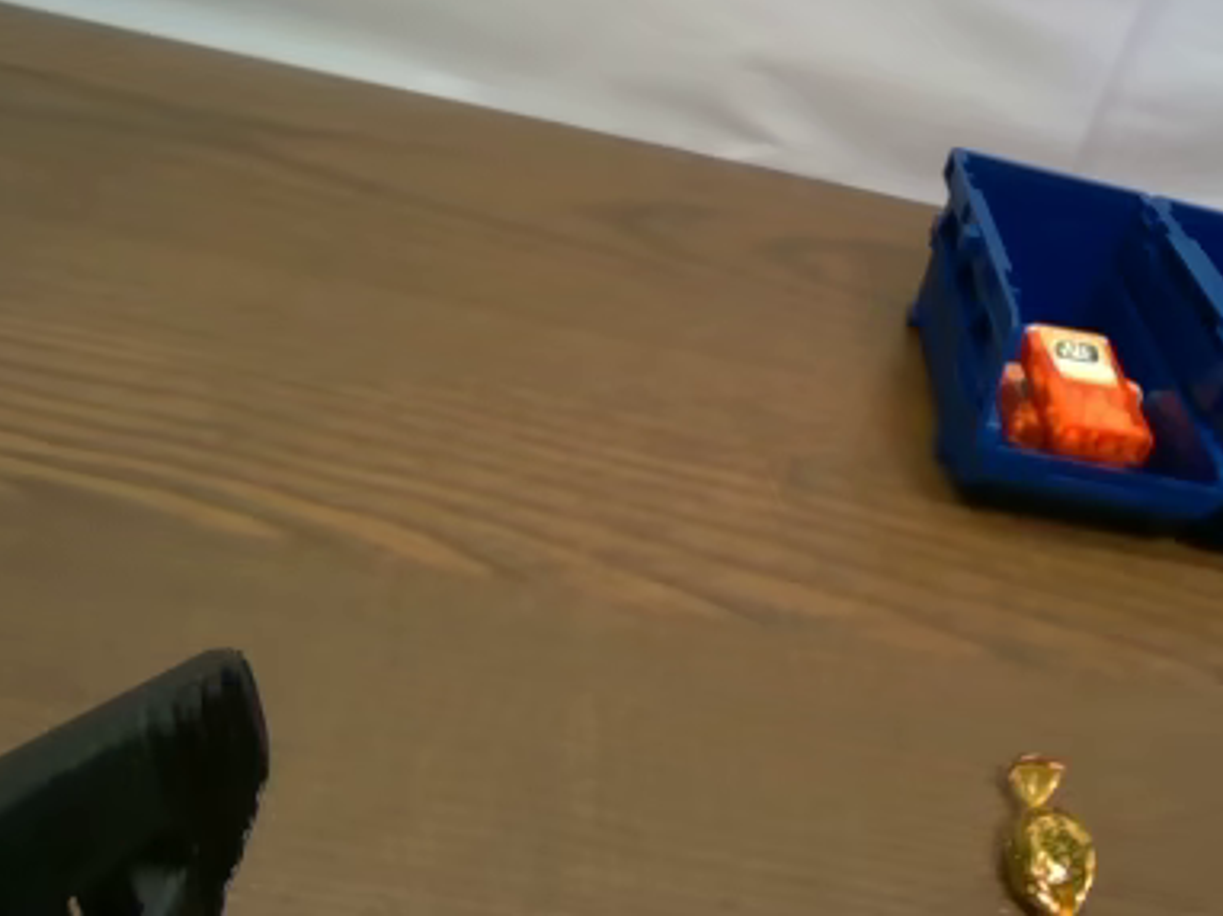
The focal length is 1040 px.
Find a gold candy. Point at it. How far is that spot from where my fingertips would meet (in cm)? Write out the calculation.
Where the fingertips would meet: at (745, 726), depth ≈ 9.6 cm
Gold candy: at (1054, 863), depth ≈ 26.6 cm
Forward = object depth - fingertip depth = 26.6 - 9.6 = 17.0 cm
Right of the fingertips ≈ 8.0 cm
Down from the fingertips ≈ 9.8 cm
Straight-line distance = sqrt(forward^2 + right^2 + down^2) = sqrt(17.0^2 + 8.0^2 + 9.8^2) = 21.2 cm
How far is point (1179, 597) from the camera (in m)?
0.379
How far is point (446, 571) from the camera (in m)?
0.313
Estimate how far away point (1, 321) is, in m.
0.362
